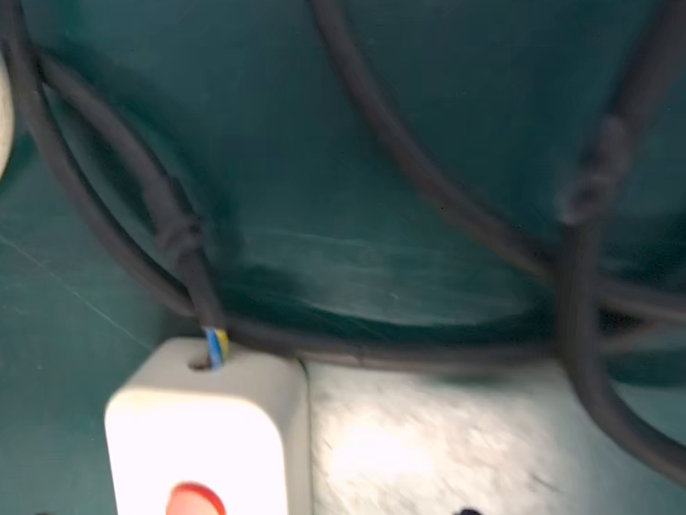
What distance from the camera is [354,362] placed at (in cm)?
12.2

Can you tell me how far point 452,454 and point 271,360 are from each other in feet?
0.176

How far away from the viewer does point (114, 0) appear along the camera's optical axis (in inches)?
4.43

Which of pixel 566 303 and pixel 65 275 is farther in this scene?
pixel 65 275

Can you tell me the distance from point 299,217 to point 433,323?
42 mm

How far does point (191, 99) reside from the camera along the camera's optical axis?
116mm

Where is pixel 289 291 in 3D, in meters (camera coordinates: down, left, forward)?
(0.009, 0.015, 0.124)

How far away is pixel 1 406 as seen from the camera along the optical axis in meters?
0.139

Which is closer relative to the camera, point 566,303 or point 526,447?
point 566,303

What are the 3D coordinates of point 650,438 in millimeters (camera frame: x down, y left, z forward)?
(37, -63, 114)

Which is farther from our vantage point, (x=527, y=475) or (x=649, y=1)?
(x=527, y=475)

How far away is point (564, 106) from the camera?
11.3 cm

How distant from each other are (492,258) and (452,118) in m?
0.031

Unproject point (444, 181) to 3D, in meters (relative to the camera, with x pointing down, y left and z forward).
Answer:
(-0.015, -0.021, 0.111)

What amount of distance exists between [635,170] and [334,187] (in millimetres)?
62

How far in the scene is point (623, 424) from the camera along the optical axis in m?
0.113

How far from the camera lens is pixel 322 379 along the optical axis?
12.9 centimetres

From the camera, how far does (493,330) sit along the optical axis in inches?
4.85

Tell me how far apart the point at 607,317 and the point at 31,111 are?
0.144 metres

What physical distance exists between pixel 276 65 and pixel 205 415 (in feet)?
0.257

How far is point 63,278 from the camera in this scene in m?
0.128
